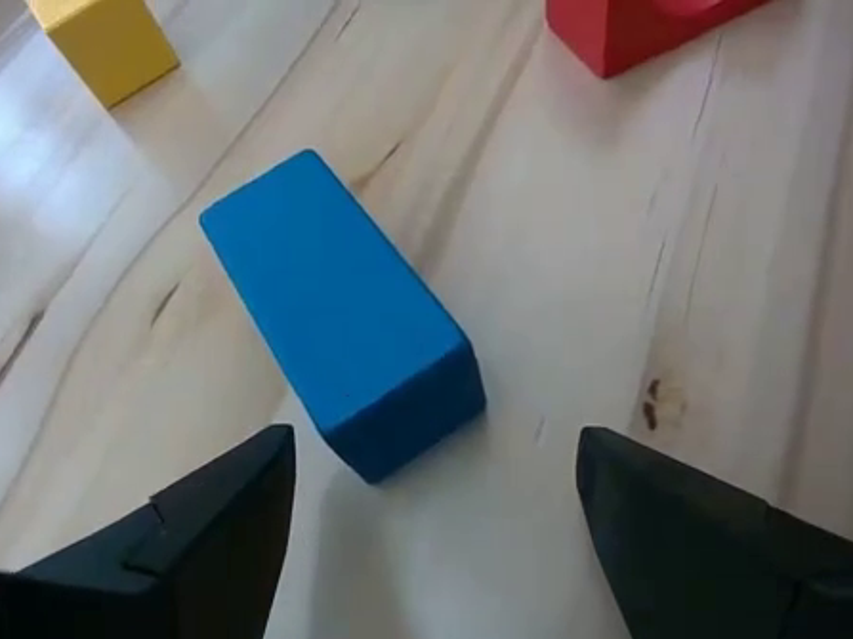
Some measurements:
Does reaching the blue block mean moving the hand left or right? Return JSON.
=> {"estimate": "left"}
Please tell me the depth of the blue block as seen from the camera. [cm] Return JSON.
=> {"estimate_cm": 11}
